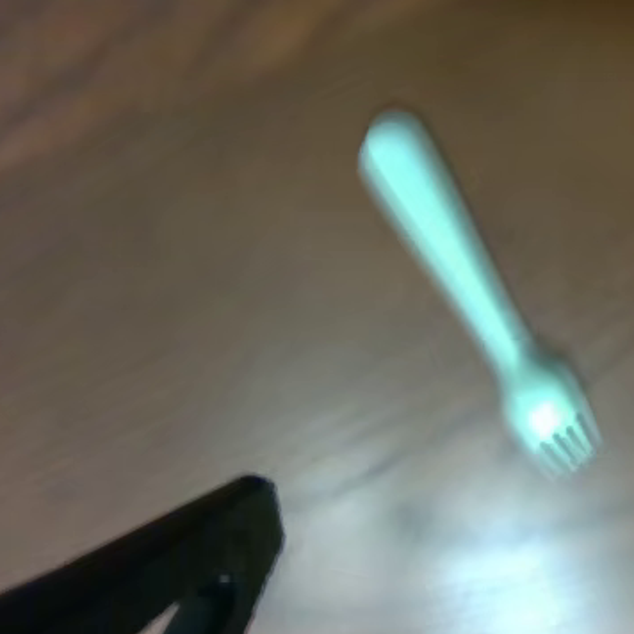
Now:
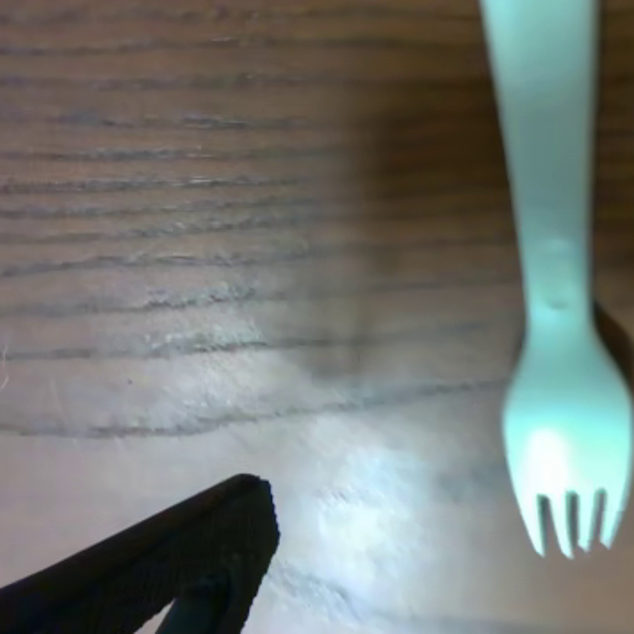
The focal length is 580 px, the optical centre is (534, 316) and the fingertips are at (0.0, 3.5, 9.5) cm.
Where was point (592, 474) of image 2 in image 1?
[566, 418]
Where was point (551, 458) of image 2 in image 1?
[542, 421]
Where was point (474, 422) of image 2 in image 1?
[487, 431]
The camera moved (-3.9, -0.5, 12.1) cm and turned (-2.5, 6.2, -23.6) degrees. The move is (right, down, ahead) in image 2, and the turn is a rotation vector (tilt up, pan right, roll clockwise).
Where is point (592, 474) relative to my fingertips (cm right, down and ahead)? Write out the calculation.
Same point in image 1: (566, 418)
Lens distortion: small
Without the rotation = (566, 418) rotated by (2.5, -6.2, 23.6) degrees = (467, 385)
Disparity in x = 467 − 592 = -125 px
Pixels from centre = 467 − 534 = -67 px
Depth = (focal length × move right − pixels from centre × move ahead) / disparity = (580 × (-3.9) − (-67) × 12.1) / (-125) = (-2262 − (-810.7)) / (-125) = -1451.3 / (-125) = 11.6 cm
Right of the camera = (x − centre x) × depth / focal length = (592 − 534) × 11.6 / 580 = 1.2 cm
Down from the camera = (y − centre y) × depth / focal length = (474 − 316) × 11.6 / 580 = 3.2 cm
Offset = (right, down, depth) − fingertips = (1.2, 3.2, 11.6) − (0.0, 3.5, 9.5) = (1.2, -0.3, 2.1) cm
If I closed now, would that point be between the fingertips? no
